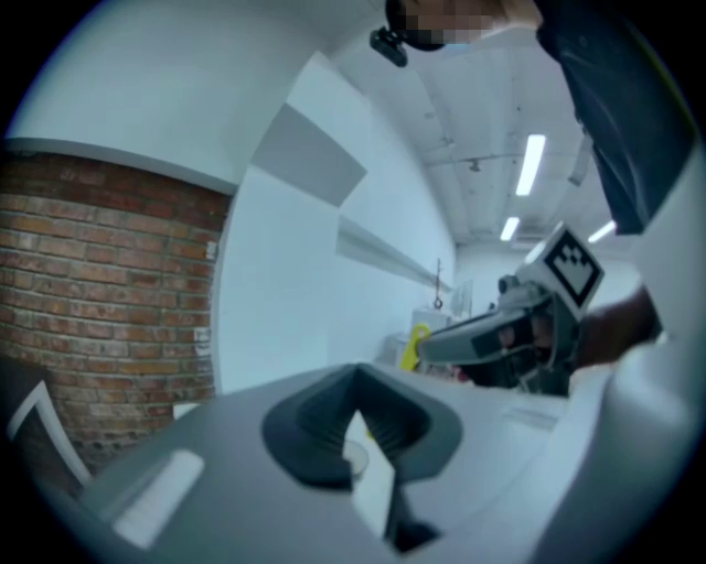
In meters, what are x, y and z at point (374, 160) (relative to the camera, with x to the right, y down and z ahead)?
(0.145, -0.842, 0.986)

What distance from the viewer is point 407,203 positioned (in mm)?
1424

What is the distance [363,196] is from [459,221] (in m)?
3.80

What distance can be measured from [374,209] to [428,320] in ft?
3.18

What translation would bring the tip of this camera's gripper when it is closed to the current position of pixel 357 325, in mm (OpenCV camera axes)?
(23, 243, 1011)

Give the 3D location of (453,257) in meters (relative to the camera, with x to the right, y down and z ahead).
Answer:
(2.779, -0.704, 4.168)

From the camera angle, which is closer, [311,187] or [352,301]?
[311,187]

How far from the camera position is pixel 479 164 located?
5.511 feet

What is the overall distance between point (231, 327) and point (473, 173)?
3.26m

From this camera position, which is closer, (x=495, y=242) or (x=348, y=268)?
(x=348, y=268)

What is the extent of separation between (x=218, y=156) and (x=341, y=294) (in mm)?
849

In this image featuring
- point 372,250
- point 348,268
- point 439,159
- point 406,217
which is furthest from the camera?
point 439,159

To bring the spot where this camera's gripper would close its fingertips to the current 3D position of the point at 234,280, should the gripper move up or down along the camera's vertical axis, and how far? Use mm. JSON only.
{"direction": "up", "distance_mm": 59}

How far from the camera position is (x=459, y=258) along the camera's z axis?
4570 millimetres

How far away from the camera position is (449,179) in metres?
2.24

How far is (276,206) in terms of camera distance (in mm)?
476

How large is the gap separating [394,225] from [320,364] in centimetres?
104.0

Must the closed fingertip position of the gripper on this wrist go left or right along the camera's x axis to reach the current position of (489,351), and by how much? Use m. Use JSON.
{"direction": "right", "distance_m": 0.101}

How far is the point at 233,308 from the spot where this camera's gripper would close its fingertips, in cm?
44.2

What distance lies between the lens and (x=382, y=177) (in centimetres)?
106.0

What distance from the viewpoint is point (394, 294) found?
5.089 ft

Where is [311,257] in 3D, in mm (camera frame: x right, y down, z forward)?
(-152, -93, 592)

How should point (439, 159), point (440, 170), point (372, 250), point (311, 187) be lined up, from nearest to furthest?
point (311, 187)
point (372, 250)
point (439, 159)
point (440, 170)

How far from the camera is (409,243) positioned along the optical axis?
1437mm

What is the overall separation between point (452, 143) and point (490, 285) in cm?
395.6

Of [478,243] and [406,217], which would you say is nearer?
[406,217]

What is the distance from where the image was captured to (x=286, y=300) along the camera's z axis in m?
0.52
